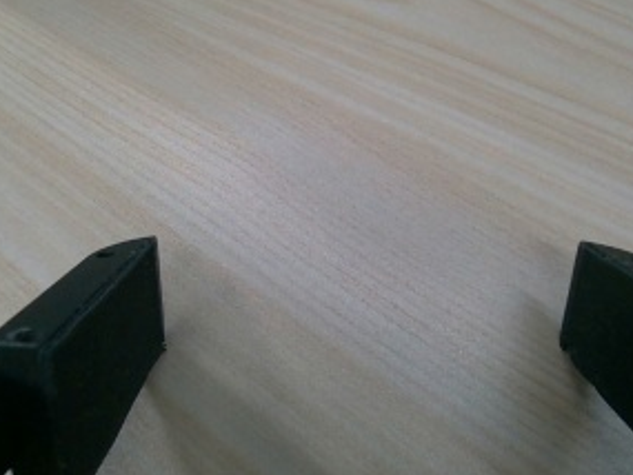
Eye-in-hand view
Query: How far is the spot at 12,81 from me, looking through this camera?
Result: 135 mm
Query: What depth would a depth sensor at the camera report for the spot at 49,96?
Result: 132 mm
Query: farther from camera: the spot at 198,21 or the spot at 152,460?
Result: The spot at 198,21
